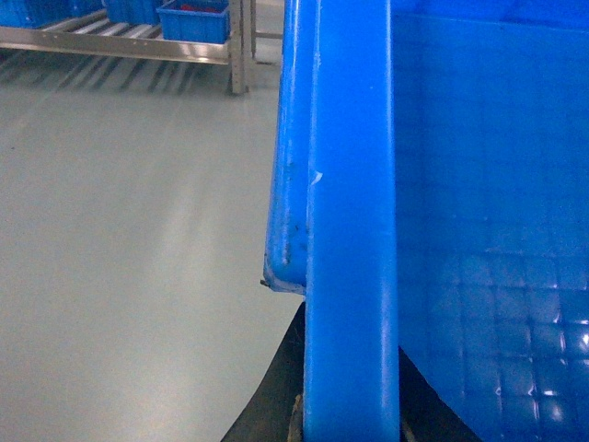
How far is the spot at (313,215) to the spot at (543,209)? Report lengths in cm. About 23.6 cm
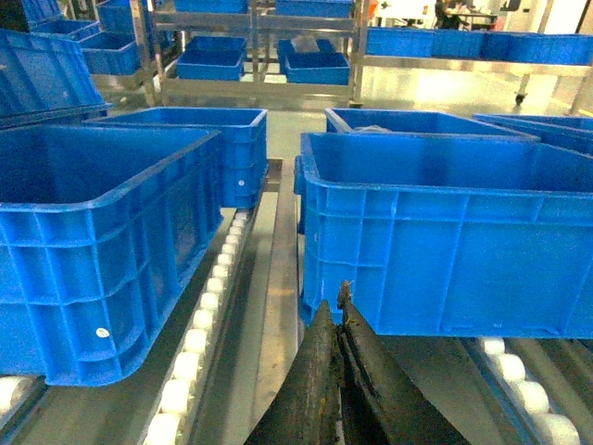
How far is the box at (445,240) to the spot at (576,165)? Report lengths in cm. About 39.0 cm
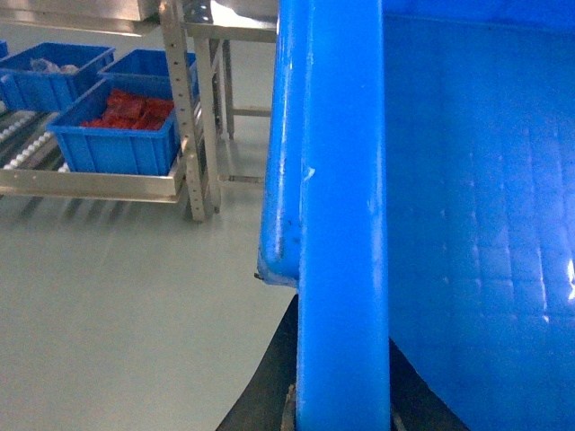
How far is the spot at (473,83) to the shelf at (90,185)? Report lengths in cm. About 126.6 cm
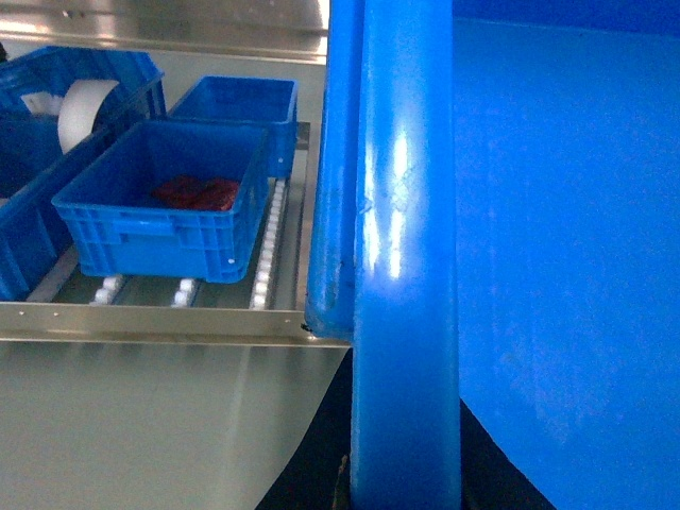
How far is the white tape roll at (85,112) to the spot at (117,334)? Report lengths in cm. About 56.7 cm
